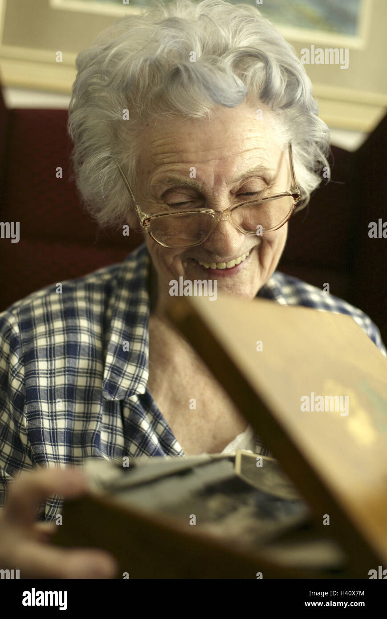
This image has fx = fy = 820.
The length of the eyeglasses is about 13.0 cm.
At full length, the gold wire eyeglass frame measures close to 13.5 cm.
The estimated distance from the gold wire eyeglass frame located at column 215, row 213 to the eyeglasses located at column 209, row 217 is 0.7 cm.
